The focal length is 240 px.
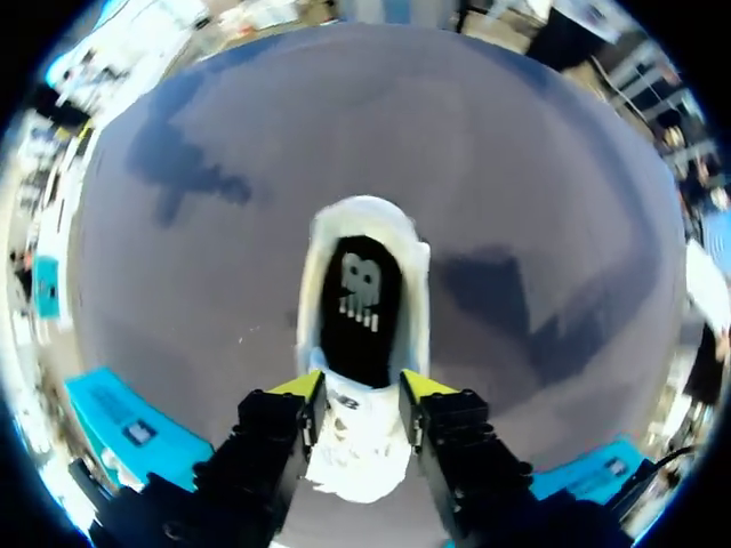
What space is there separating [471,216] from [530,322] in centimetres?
12.6

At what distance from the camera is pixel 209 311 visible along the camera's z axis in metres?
0.231

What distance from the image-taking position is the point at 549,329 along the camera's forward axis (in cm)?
20.1

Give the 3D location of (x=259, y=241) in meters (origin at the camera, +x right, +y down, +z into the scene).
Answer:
(-0.103, -0.038, 0.223)

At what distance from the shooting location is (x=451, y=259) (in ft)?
0.685

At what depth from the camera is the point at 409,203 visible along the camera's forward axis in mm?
210

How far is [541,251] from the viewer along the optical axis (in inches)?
7.87

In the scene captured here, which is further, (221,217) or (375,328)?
(221,217)

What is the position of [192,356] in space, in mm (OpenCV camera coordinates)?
(-215, 97, 237)

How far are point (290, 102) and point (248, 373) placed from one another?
313 millimetres

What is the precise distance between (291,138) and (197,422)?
39.7cm

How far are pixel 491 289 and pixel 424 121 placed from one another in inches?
7.16

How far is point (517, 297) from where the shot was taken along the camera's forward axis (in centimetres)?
20.4

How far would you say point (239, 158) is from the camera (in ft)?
0.729

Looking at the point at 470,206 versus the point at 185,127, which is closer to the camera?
the point at 470,206

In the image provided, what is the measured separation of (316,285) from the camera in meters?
0.136

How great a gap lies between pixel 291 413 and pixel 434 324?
6.44 inches

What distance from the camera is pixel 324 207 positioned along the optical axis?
216 millimetres

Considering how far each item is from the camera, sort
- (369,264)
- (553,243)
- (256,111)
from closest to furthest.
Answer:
(369,264) < (553,243) < (256,111)

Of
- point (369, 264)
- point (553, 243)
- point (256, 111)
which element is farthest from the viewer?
point (256, 111)

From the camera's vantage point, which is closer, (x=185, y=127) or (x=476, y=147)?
(x=476, y=147)

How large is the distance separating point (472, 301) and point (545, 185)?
0.160 meters

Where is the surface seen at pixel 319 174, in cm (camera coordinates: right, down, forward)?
(-4.3, -10.2, 21.6)
